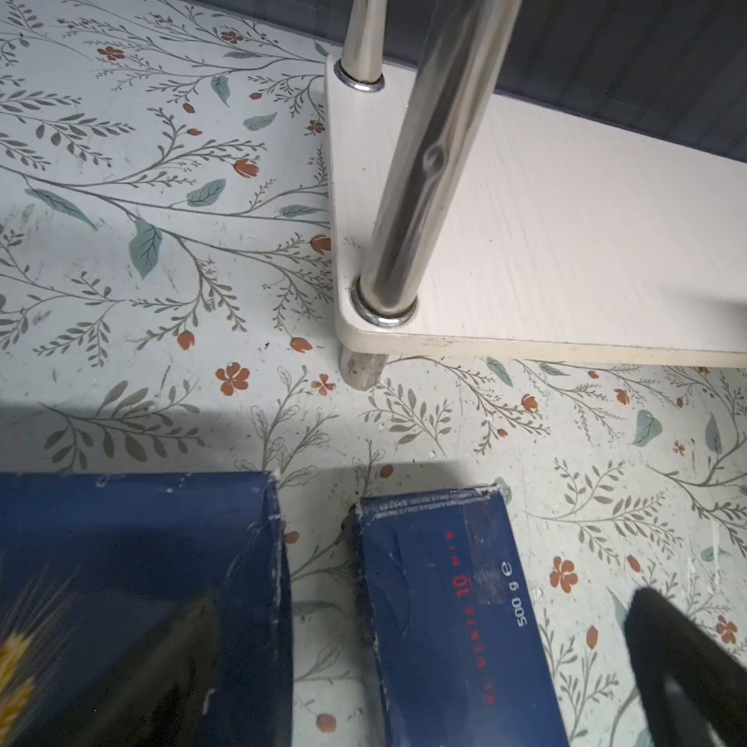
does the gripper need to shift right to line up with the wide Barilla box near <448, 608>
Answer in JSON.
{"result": true}
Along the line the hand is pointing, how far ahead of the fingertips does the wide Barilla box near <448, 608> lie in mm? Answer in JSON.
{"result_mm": 46}
